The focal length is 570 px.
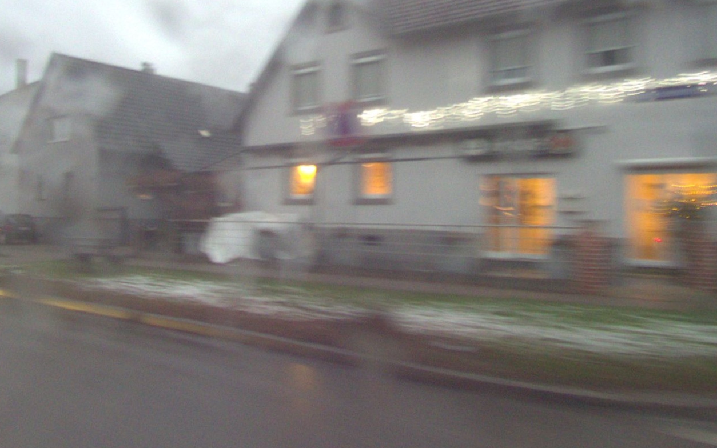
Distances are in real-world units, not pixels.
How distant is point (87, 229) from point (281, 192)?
1116 cm

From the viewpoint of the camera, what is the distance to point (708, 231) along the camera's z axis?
11.3 m

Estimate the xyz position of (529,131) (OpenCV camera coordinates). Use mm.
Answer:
(4153, -2230, 14767)

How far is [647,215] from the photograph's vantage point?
45.0 ft

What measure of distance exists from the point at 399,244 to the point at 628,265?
558 centimetres

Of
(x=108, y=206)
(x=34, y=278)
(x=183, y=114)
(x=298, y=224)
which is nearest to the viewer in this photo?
(x=34, y=278)

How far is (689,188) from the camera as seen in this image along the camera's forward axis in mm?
13297

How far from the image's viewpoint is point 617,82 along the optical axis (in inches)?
547

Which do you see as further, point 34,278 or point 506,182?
point 506,182

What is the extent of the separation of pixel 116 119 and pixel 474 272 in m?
19.7

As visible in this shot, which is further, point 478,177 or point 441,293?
point 478,177

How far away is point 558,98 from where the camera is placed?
14.5m

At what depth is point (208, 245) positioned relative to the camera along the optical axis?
16383mm

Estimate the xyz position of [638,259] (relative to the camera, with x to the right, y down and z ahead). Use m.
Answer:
(6.17, 0.76, 13.83)

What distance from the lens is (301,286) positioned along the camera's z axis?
10455 mm

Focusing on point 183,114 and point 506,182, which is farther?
point 183,114

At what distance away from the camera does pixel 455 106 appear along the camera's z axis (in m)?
15.8

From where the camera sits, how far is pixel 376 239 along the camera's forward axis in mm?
17048

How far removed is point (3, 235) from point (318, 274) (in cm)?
1841

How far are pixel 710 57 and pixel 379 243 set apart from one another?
8.78 metres

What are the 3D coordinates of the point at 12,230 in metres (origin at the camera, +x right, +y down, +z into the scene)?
(-15.61, 0.33, 23.95)

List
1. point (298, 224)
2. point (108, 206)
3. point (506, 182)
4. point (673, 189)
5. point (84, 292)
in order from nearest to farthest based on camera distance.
point (84, 292), point (673, 189), point (506, 182), point (298, 224), point (108, 206)

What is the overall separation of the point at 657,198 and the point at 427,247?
5.43m
